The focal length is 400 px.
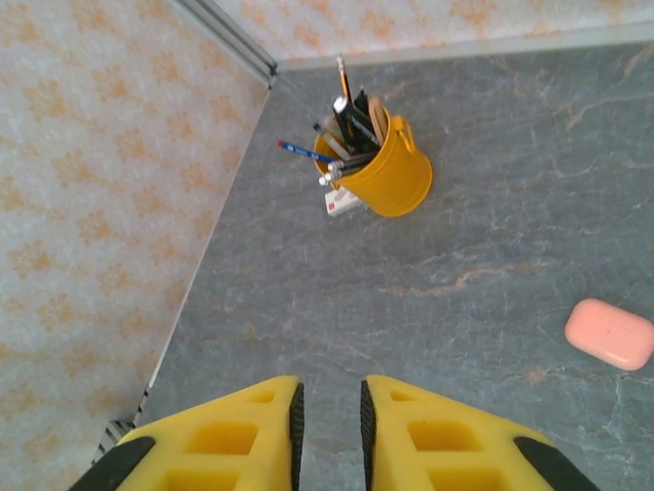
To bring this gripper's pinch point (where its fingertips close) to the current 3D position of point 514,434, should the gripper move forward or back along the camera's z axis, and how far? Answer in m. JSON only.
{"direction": "back", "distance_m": 0.030}

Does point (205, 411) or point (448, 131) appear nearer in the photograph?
point (205, 411)

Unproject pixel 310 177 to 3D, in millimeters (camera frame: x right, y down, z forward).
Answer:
(-32, -98, 607)

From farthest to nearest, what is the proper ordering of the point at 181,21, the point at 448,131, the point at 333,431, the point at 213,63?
the point at 213,63, the point at 181,21, the point at 448,131, the point at 333,431

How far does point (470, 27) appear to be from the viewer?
1.668 ft

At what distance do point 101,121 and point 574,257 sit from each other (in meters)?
0.656

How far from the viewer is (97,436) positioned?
706mm

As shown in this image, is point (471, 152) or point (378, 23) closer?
point (471, 152)

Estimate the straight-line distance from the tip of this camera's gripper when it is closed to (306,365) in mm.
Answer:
434

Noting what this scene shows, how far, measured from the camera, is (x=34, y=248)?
1.889 ft

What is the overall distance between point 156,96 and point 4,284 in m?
0.362

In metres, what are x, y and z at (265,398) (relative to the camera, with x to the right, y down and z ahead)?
(-0.013, 0.031, 0.078)

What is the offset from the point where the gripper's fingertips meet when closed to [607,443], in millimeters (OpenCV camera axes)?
(222, 127, 225)

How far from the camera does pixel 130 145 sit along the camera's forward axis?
64.5cm

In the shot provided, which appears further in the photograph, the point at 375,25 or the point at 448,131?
the point at 375,25

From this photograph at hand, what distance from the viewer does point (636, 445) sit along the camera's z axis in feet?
1.012

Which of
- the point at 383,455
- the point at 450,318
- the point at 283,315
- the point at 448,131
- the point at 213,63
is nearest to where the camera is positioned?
the point at 383,455

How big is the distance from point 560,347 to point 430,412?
0.349 m

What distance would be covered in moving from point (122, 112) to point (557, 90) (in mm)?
609

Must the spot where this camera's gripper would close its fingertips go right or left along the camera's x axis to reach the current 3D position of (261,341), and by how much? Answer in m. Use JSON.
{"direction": "left", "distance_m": 0.099}

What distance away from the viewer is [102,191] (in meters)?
0.630

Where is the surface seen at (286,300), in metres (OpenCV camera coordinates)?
(-0.062, 0.081, 0.560)

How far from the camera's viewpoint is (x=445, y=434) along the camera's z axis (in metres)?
0.070

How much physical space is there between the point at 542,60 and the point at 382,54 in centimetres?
24.2

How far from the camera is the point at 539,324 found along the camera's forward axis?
37.1 cm

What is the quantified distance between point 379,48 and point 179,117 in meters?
0.360

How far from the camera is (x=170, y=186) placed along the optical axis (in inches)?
27.98
